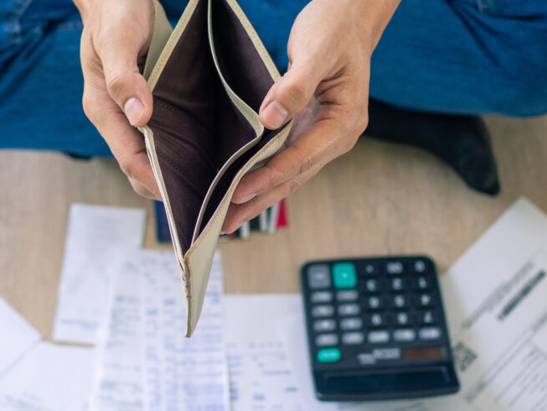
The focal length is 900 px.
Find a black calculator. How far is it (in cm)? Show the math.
Pixel: (375, 329)
Opposite edges: (312, 262), (440, 393)
Size in pixels = √((440 − 312)² + (393 − 262)²) = 183 px
True size ≈ 14.8 cm
Depth = focal length × true size ÷ size in pixels = 900 × 14.8 ÷ 183 = 72.8 cm
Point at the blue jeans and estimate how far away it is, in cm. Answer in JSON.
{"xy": [27, 33], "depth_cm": 68.5}
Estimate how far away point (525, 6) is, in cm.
68.5
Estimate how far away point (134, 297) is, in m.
0.75
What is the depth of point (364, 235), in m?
0.78
